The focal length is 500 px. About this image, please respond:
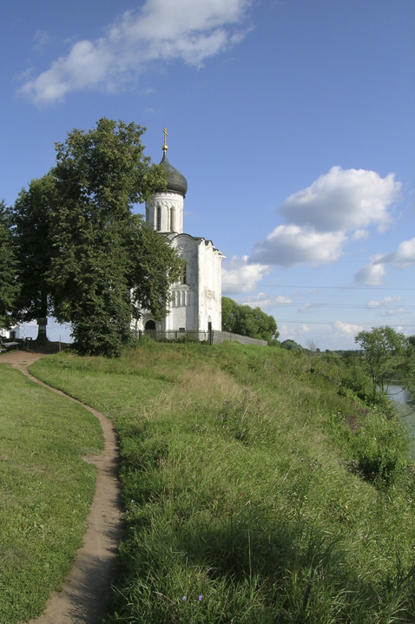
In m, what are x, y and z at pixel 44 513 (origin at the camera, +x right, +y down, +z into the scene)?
(-1.81, 2.24, 5.54)

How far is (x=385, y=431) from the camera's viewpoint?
16.5 meters

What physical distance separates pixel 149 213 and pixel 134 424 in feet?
112

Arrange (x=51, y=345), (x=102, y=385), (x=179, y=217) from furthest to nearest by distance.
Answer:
(x=179, y=217) → (x=51, y=345) → (x=102, y=385)

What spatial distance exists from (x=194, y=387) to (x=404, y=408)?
80.8 ft

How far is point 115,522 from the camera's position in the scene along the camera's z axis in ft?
19.0

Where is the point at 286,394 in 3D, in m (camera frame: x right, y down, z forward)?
(2.88, 3.03, 18.25)

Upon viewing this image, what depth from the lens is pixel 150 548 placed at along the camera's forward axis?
172 inches

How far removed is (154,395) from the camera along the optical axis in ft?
47.6

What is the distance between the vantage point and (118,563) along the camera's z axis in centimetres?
482

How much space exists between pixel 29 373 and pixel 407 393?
28.9m

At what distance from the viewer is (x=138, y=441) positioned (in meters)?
8.62

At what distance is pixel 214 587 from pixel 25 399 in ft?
32.1

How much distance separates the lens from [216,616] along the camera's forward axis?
358 cm

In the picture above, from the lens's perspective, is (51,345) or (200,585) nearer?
(200,585)

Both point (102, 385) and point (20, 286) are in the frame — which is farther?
point (20, 286)

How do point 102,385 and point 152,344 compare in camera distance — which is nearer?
point 102,385

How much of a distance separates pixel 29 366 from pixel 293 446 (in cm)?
1470

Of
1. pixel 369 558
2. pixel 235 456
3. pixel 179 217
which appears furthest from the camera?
pixel 179 217

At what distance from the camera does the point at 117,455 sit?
8.54 m

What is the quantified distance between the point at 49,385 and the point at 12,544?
12.1 metres

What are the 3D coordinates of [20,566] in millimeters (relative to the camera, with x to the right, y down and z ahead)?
(-1651, 2244, 4387)

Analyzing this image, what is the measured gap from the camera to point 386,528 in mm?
6559
